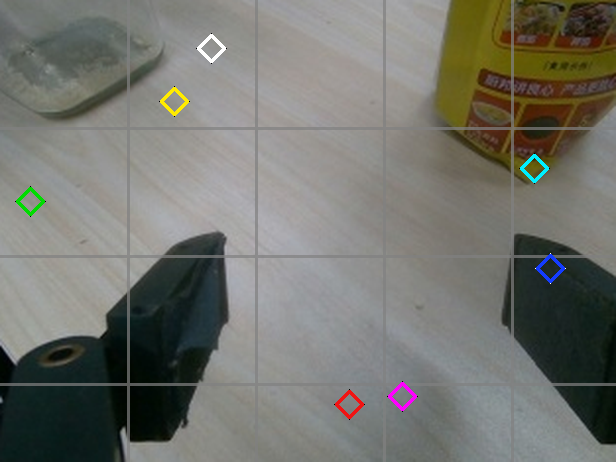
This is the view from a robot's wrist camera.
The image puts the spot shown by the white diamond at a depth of 223mm.
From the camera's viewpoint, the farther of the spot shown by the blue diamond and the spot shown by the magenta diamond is the spot shown by the magenta diamond.
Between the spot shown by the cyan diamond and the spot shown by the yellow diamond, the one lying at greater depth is the spot shown by the yellow diamond.
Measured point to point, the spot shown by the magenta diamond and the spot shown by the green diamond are 157mm apart.
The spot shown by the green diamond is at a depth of 172mm.
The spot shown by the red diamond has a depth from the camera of 127mm.
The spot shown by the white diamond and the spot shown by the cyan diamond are 167mm apart.
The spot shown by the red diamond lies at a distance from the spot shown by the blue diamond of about 73mm.
